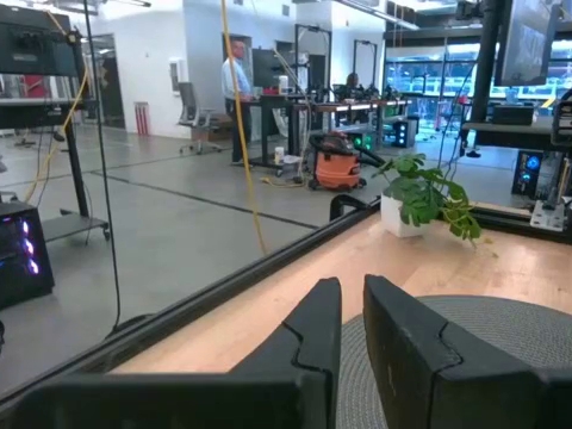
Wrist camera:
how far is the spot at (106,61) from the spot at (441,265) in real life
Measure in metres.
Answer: roughly 6.07 m
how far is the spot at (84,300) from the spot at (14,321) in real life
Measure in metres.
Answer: roughly 0.28 m
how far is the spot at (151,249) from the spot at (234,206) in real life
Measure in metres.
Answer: roughly 0.93 m
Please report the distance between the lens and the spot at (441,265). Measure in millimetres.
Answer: roughly 517 mm
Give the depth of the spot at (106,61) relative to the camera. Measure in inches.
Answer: roughly 217 in
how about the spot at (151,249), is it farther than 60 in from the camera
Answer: yep
